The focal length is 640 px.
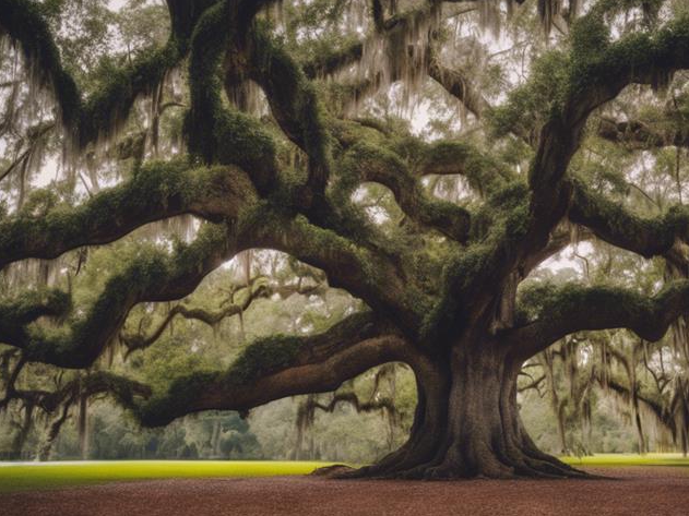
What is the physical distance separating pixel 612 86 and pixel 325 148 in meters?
4.62

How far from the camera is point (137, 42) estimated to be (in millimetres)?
13715

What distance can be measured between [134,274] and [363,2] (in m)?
5.72

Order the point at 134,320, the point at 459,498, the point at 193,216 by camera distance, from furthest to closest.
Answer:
the point at 134,320 > the point at 193,216 > the point at 459,498

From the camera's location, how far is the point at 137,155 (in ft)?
45.8

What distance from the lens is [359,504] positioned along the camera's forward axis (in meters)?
7.53

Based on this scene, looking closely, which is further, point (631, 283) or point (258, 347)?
point (631, 283)

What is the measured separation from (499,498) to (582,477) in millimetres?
5086

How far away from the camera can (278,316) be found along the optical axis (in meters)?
22.3

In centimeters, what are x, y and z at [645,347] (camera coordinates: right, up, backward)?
(849, -252, -1792)

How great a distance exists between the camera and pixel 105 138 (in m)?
10.9

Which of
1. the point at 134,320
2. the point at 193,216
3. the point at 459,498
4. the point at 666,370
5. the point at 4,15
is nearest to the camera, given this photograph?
the point at 459,498

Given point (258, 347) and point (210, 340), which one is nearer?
point (258, 347)

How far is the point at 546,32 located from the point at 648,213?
5.64 m

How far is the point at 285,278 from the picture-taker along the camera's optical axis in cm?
1832

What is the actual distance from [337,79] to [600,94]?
6875mm

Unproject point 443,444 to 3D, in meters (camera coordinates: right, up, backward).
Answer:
(1.93, -3.61, -12.51)

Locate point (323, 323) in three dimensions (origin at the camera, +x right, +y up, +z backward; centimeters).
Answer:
(-54, -174, -1726)

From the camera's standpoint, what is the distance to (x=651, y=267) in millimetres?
16172

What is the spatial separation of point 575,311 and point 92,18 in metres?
11.4

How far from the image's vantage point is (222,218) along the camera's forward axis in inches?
451

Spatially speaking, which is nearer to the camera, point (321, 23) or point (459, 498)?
point (459, 498)

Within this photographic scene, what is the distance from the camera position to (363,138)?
13.6m
